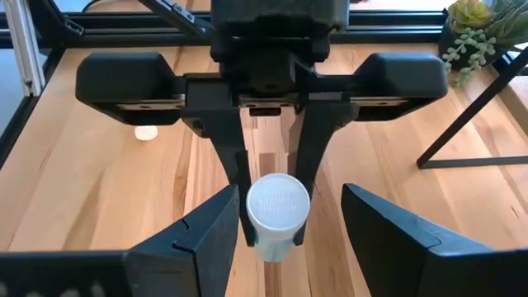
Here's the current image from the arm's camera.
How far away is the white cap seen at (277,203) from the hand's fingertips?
about 0.8 cm
